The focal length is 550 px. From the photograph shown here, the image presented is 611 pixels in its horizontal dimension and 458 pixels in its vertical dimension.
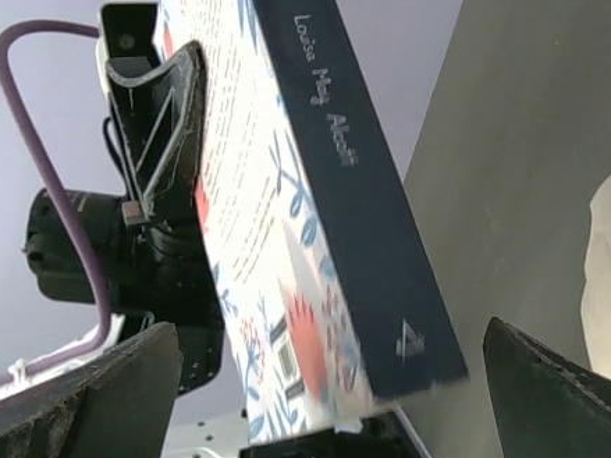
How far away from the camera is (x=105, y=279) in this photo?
0.342 m

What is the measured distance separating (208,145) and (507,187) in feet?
1.090

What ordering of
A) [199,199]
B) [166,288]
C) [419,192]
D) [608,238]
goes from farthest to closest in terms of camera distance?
[419,192] > [166,288] > [608,238] > [199,199]

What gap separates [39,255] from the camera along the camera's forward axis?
33.2cm

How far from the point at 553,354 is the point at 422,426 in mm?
423

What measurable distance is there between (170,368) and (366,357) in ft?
0.191

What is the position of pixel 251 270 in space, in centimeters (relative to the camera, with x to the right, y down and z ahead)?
(-1.8, 1.4, 18.3)

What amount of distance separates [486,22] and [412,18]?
134 millimetres

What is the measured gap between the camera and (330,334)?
0.120 meters

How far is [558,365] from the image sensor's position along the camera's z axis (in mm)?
106

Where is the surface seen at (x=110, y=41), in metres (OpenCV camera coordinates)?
(-0.111, -0.107, 0.327)

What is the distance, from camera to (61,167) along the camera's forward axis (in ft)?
2.288

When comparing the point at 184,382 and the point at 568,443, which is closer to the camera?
the point at 568,443

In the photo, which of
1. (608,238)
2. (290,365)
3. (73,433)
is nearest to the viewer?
(73,433)

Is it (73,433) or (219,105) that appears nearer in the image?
(73,433)

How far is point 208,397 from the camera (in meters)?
0.801

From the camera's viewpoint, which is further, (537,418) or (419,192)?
(419,192)

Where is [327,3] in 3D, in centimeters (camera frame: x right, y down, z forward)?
(0.6, -5.6, 13.9)

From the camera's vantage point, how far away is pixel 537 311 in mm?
385

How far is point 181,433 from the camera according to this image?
474mm

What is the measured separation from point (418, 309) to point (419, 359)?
0.034ft

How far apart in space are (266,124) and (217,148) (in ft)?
0.208

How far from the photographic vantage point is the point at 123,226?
338 mm
